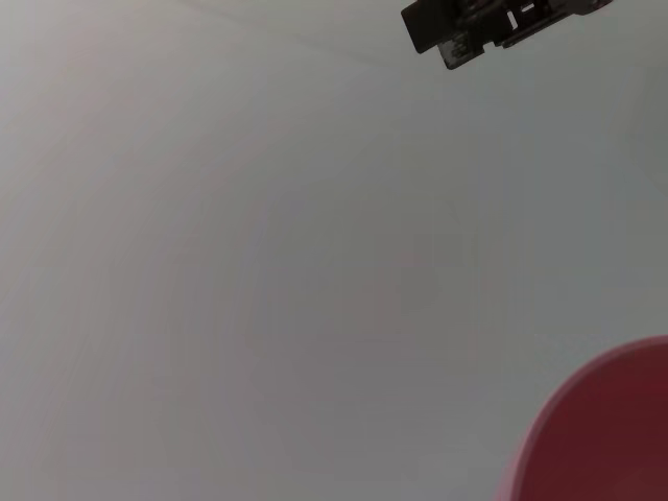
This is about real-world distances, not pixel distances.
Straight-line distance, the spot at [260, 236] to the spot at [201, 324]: 108 millimeters.
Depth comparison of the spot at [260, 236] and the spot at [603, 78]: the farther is the spot at [603, 78].
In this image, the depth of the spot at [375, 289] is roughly 610 millimeters.
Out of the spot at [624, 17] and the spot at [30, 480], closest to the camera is the spot at [30, 480].
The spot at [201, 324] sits 596 millimeters from the camera.
